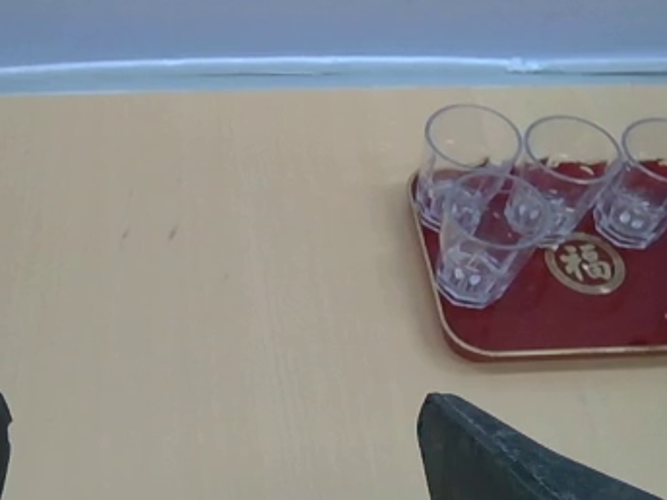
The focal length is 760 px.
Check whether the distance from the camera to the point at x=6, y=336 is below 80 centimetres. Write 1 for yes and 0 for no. 1
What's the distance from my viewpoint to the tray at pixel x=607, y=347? Maybe 49.7 centimetres.
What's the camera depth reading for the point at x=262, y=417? 44.2 centimetres or so.
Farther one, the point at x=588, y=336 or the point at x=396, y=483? That's the point at x=588, y=336.
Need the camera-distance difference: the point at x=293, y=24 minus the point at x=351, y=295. My estimate is 14.5 centimetres.
